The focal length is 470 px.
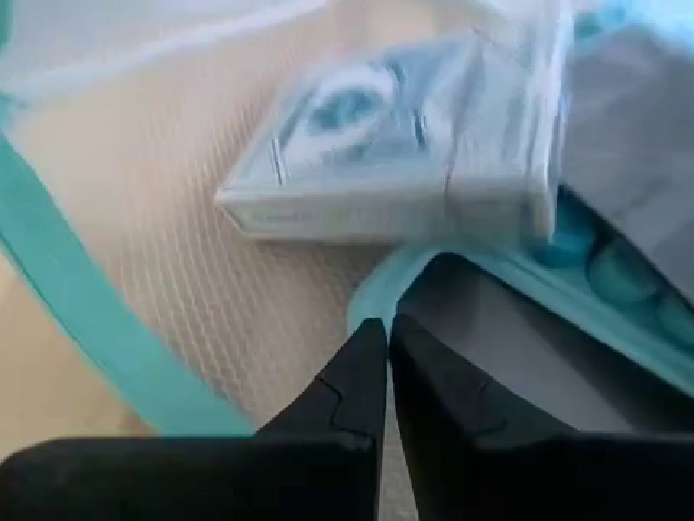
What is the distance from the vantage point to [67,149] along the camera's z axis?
0.549 ft

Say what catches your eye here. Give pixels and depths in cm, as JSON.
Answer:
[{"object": "small pale carton", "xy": [402, 145], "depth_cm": 12.8}]

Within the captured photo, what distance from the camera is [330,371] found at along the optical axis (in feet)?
0.253

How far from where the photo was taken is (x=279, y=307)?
140mm

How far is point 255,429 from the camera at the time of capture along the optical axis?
12.2 cm

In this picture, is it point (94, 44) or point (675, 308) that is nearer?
point (675, 308)

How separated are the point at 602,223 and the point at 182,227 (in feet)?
0.420

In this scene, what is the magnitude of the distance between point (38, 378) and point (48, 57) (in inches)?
5.22

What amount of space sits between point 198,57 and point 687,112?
0.180m

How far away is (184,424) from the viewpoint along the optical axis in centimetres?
12.0

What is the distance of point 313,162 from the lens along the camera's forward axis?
13.4 centimetres

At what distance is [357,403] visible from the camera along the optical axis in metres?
0.066

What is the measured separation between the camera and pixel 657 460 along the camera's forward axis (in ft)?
0.115

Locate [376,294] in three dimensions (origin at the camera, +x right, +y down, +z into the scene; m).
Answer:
(0.009, 0.010, 0.137)

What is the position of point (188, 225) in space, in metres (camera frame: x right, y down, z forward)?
(-0.052, -0.012, 0.153)

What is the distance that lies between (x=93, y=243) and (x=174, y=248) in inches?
1.01

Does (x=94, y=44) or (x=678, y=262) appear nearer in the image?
(x=678, y=262)
